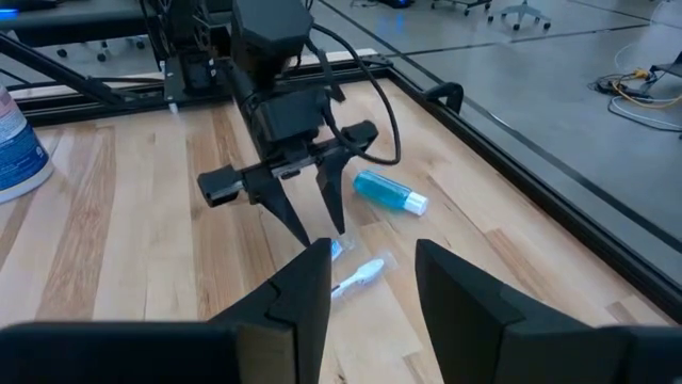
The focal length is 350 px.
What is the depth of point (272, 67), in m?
0.31
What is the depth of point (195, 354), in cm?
3.6
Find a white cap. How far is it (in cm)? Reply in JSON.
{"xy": [416, 204], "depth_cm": 40.1}
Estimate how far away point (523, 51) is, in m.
3.53
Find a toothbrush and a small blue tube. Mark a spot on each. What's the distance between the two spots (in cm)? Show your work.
Toothbrush: pixel (368, 271), depth: about 33.0 cm
Small blue tube: pixel (373, 186), depth: about 42.5 cm
Gap in the image plane: about 8.4 cm
Depth gap = 42.5 - 33.0 = 9.5 cm
Straight-line distance = sqrt(gap in the image plane^2 + depth gap^2) = sqrt(8.4^2 + 9.5^2) = 12.7 cm
